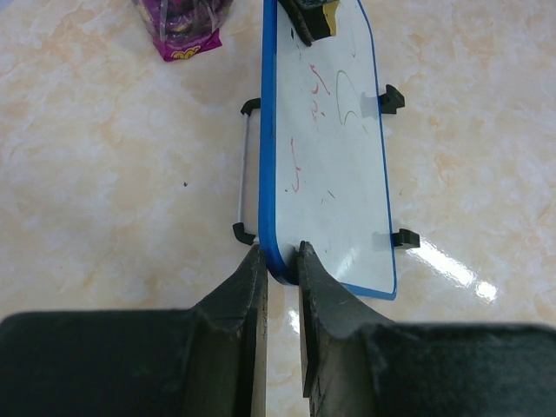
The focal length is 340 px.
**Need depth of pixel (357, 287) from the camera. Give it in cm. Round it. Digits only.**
22

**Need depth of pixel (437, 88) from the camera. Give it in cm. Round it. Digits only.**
38

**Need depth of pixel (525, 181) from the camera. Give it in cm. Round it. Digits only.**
35

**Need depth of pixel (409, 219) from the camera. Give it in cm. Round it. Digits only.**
34

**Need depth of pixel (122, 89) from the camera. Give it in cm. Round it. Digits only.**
37

